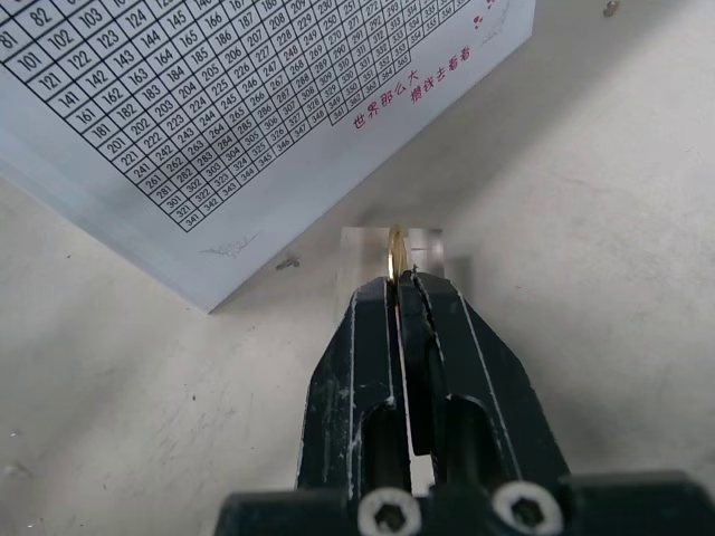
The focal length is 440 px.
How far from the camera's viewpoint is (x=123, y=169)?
9.5 cm

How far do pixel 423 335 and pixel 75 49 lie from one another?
0.079 meters

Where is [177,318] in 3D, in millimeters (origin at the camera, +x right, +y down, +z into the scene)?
(-54, 16, 135)

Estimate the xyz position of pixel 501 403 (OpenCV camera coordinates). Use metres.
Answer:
(0.020, 0.019, 0.061)

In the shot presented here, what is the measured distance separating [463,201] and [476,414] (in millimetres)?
84

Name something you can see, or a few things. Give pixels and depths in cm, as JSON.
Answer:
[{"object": "gold coin", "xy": [396, 255], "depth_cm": 10.4}]

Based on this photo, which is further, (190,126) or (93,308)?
(93,308)

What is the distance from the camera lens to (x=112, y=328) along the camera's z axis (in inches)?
5.50

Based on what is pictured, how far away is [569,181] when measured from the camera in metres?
0.129

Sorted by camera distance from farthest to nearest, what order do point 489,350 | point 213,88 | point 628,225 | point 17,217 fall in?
point 17,217
point 628,225
point 213,88
point 489,350

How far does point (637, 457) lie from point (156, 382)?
123 mm

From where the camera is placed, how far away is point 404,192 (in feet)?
0.458

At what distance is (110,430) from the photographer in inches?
4.89

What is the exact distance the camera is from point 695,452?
0.093 meters

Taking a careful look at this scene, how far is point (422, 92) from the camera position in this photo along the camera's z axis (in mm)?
143

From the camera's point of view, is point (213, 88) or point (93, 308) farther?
point (93, 308)

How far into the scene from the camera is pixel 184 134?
0.327 ft

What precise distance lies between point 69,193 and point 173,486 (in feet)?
0.251
